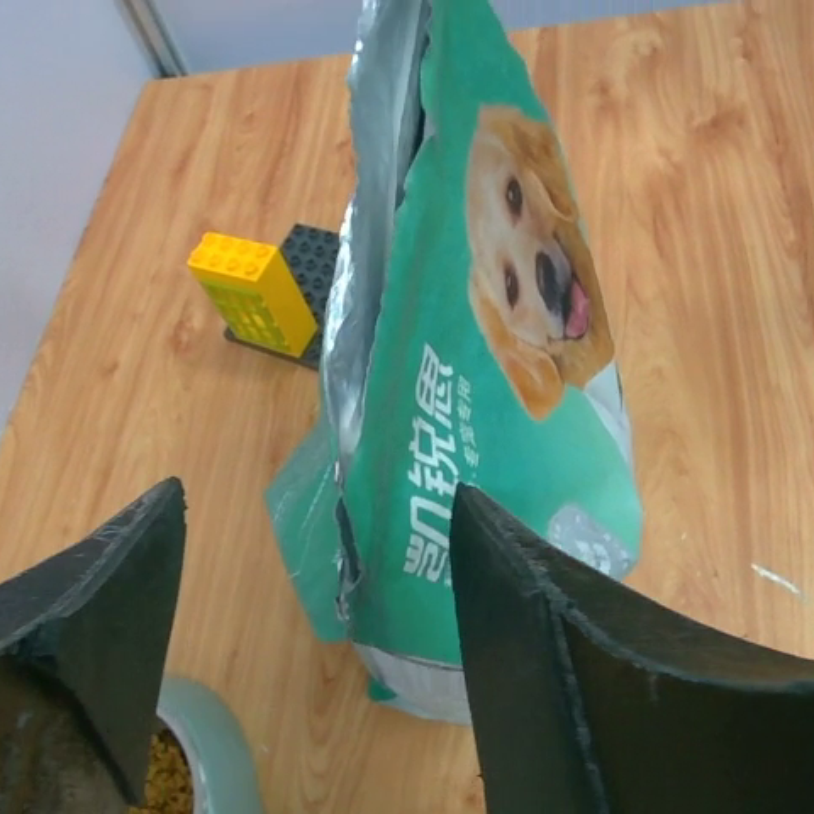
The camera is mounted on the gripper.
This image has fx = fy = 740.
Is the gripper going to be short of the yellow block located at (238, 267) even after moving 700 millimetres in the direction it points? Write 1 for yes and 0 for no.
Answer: 0
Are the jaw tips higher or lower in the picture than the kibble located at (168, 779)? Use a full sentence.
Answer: The jaw tips are higher in the picture.
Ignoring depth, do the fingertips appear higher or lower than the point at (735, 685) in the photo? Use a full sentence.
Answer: The fingertips are higher in the photo.
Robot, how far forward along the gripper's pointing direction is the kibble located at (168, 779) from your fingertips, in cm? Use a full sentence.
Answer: The kibble located at (168, 779) lies ahead of the gripper tips, along the gripper axis, by 2.5 centimetres.
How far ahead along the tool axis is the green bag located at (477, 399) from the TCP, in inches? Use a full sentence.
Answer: Depth-wise, along the approach, the green bag located at (477, 399) lies in front of the fingers by 2.4 inches.
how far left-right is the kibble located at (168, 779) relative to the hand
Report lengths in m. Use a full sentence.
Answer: Lining my fingers up with the kibble located at (168, 779) takes a sideways move of 0.092 metres to the left.
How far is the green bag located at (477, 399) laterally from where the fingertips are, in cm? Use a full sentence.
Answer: The lateral move that lines the hand up with the green bag located at (477, 399) is 4.7 centimetres to the right.
